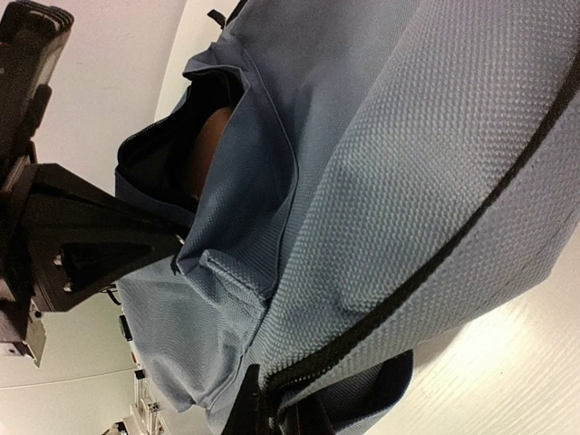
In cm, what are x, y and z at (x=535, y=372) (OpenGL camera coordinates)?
(14.7, -9.0, -12.5)

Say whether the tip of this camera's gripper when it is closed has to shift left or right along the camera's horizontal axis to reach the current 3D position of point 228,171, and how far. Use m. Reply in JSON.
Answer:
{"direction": "left", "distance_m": 0.028}

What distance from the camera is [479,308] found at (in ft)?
0.275

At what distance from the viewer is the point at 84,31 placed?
43.5 cm

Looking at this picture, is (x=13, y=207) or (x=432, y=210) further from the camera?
(x=13, y=207)

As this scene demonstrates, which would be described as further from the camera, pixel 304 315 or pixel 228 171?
pixel 228 171

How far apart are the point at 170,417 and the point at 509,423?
0.744 meters

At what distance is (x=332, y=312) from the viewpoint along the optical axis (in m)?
0.085

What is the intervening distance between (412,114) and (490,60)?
0.102 feet

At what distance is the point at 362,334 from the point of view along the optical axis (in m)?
0.081

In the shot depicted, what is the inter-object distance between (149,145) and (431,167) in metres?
0.176

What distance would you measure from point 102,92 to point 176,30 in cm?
19.8

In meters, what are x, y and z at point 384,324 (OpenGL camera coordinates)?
(0.028, -0.029, -0.079)

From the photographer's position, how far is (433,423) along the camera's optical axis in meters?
0.174

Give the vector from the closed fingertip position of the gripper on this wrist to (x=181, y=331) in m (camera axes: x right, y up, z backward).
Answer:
(-0.063, -0.016, -0.077)

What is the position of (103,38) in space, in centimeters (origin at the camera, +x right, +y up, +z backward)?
(-34.8, 34.8, -46.6)

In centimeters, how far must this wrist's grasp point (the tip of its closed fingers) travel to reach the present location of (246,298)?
3.6

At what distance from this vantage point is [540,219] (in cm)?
7.0

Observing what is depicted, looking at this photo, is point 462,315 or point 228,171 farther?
point 228,171

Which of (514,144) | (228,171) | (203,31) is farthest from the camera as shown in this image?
(203,31)

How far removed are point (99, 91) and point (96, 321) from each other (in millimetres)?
1267

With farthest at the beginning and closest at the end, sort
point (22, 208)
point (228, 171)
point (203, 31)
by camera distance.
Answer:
point (203, 31) → point (228, 171) → point (22, 208)

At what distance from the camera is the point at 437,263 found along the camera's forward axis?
0.074 m

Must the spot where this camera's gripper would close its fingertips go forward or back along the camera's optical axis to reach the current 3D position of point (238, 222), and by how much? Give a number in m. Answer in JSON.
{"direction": "forward", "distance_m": 0.049}

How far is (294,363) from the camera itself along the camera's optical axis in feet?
0.274

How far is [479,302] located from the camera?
0.082 m

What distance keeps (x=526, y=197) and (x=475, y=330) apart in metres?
0.128
